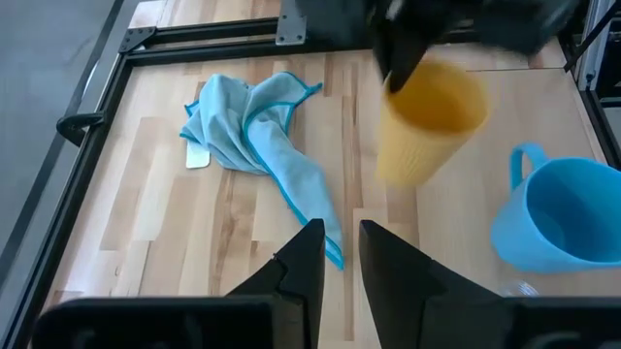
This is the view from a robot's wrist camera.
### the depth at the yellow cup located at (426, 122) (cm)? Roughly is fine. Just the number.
31

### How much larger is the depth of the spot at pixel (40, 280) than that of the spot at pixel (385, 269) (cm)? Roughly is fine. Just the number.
34

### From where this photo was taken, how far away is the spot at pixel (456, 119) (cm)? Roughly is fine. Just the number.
28

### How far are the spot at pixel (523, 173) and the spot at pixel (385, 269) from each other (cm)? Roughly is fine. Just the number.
37

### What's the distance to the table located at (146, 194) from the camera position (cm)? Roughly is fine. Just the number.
46

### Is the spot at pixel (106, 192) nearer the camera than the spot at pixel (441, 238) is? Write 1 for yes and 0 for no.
0

